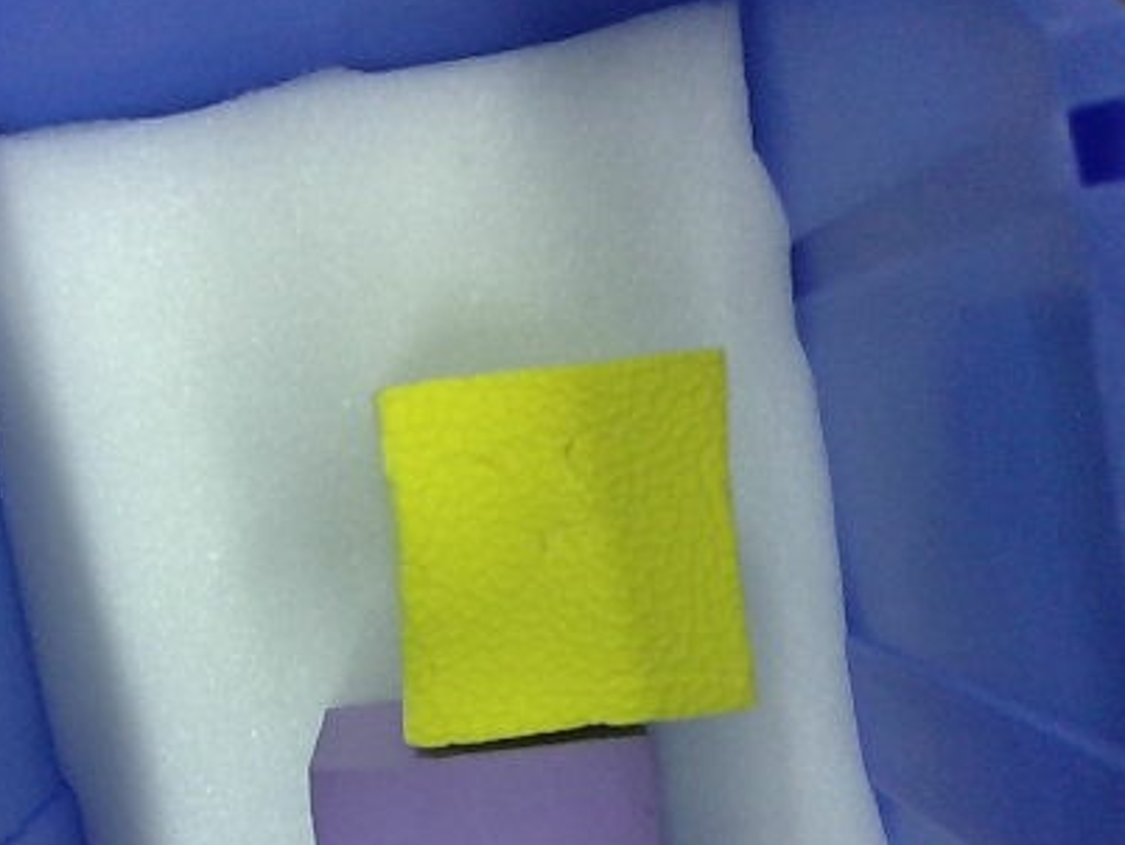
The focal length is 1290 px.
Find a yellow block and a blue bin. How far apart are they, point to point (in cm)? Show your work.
Yellow block: pixel (569, 566), depth ≈ 21.5 cm
Blue bin: pixel (950, 76), depth ≈ 18.9 cm
Difference across the image ≈ 8.9 cm
Depth difference = 21.5 - 18.9 = 2.6 cm
Total distance = sqrt(difference across the image^2 + depth difference^2) = sqrt(8.9^2 + 2.6^2) = 9.3 cm
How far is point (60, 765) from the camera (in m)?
0.282
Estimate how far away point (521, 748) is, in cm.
21.7
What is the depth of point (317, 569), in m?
0.279
